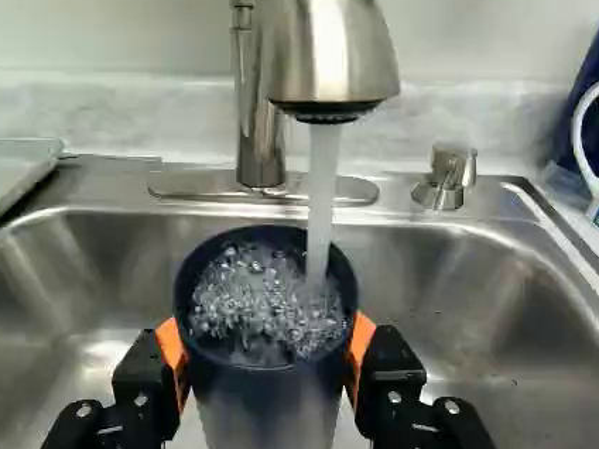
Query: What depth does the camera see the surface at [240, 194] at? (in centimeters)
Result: 36.4 cm
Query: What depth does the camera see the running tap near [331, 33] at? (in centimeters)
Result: 12.0 cm
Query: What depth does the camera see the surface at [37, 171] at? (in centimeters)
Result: 35.8 cm
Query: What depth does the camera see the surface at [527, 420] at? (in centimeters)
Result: 29.9 cm
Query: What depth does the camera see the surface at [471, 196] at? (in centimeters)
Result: 40.2 cm
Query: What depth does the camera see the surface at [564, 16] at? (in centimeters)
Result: 39.4 cm
